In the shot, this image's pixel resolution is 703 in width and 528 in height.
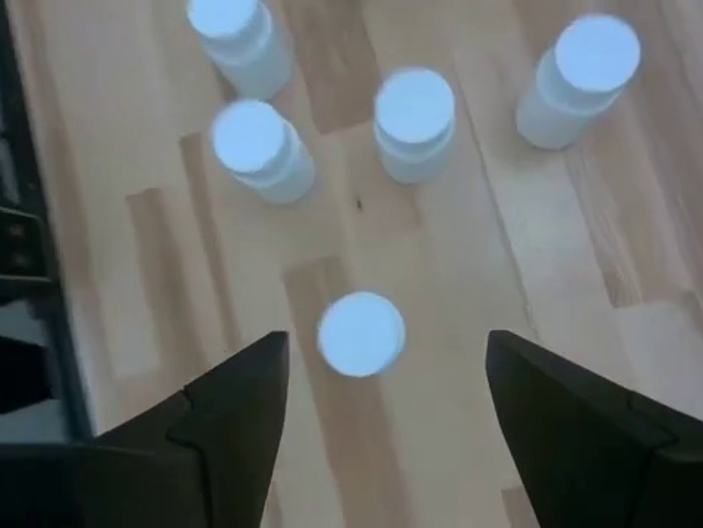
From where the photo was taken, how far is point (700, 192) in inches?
10.41

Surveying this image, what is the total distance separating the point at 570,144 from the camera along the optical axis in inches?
10.82

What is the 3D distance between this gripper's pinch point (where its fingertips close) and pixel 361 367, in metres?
0.102

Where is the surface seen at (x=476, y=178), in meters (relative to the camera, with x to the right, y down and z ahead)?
(0.073, -0.050, 0.279)

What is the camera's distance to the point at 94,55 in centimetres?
31.5

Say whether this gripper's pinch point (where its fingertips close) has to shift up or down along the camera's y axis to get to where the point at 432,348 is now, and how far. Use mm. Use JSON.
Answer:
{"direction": "down", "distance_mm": 29}

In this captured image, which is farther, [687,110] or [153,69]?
[153,69]

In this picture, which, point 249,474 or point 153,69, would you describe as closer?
point 249,474

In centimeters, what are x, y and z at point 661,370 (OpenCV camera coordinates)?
(16.8, 5.8, 25.9)

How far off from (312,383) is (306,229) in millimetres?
92

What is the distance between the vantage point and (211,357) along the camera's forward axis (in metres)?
0.288

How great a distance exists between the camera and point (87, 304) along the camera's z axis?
0.300 metres

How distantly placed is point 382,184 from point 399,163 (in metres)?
0.042

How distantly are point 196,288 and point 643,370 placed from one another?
0.856 feet

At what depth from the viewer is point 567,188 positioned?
0.895ft

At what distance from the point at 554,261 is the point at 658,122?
0.323 ft

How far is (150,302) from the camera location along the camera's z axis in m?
0.295

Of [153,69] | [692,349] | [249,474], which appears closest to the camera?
[249,474]

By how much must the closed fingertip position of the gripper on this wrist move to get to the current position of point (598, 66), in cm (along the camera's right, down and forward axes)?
(9.8, -10.5, 9.8)

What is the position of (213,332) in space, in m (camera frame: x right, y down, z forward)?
(-0.085, 0.042, 0.289)

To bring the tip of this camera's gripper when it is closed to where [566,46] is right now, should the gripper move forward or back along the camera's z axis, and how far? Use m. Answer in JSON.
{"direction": "forward", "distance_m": 0.101}

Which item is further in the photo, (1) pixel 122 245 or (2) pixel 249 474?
(1) pixel 122 245

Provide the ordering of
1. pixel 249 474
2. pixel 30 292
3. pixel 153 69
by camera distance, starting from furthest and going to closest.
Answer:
pixel 153 69, pixel 30 292, pixel 249 474

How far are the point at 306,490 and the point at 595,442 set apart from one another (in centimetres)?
24.1

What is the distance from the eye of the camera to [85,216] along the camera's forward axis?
306mm

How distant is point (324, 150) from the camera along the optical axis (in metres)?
0.291
